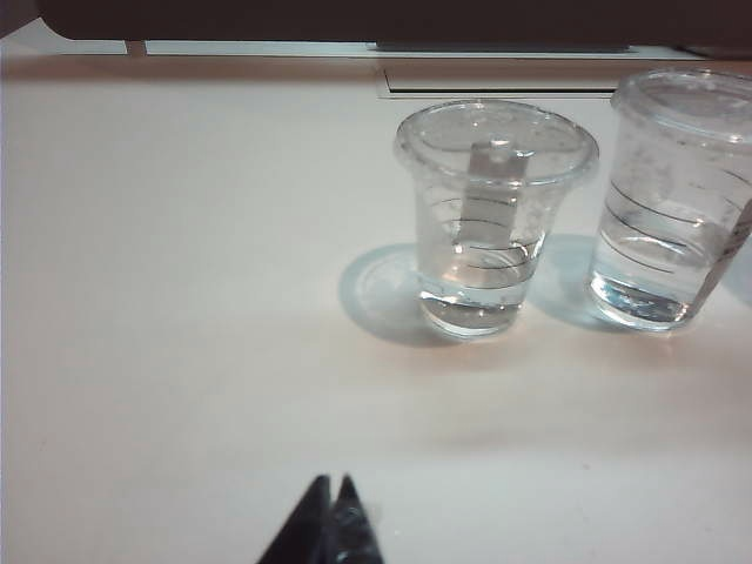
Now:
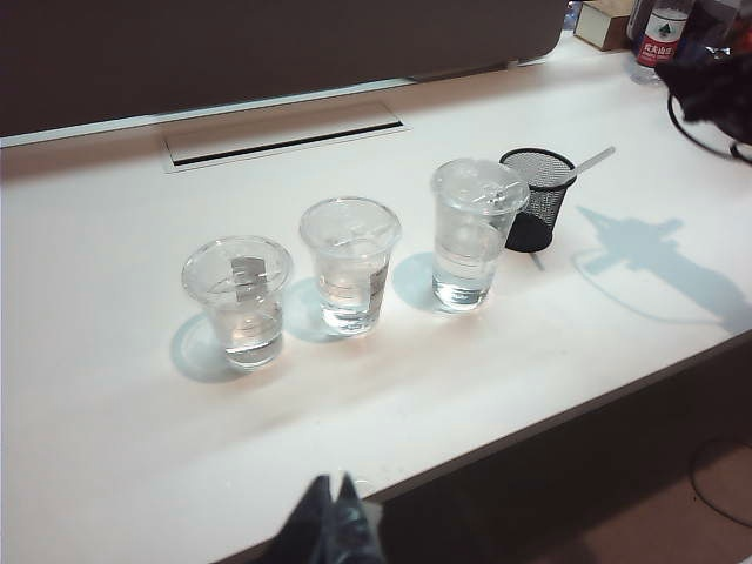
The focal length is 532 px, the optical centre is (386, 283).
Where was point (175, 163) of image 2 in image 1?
[392, 91]
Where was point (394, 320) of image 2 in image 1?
[727, 323]
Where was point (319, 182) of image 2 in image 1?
hidden
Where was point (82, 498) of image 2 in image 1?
[140, 470]
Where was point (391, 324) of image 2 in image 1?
[721, 329]
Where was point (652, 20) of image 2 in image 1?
out of view
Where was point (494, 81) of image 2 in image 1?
out of view
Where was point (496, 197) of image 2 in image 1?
out of view
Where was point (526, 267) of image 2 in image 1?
out of view
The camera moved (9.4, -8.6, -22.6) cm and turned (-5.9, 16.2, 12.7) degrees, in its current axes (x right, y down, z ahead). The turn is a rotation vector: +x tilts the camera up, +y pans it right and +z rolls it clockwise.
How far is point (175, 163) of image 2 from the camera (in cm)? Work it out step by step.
In image 1: (392, 91)
Lens distortion: small
Without the rotation = (392, 91) rotated by (5.9, -16.2, -12.7) degrees = (182, 36)
Parallax in y = 36 − 163 = -127 px
Pixels from centre = 36 − 283 = -247 px
Depth = (focal length × move down − pixels from centre × move ahead) / parallax = (532 × (-8.6) − (-247) × (-22.6)) / (-127) = (-4575.2 − 5582.2) / (-127) = -10157.4 / (-127) = 80.0 cm
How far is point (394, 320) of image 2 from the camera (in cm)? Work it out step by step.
In image 1: (727, 323)
Lens distortion: small
Without the rotation = (727, 323) rotated by (5.9, -16.2, -12.7) degrees = (540, 215)
Parallax in x = 540 − 394 = 146 px
Pixels from centre = 540 − 386 = 154 px
Depth = (focal length × move right − pixels from centre × move ahead) / parallax = (532 × 9.4 − 154 × (-22.6)) / 146 = (5000.8 − (-3480.4)) / 146 = 8481.2 / 146 = 58.1 cm
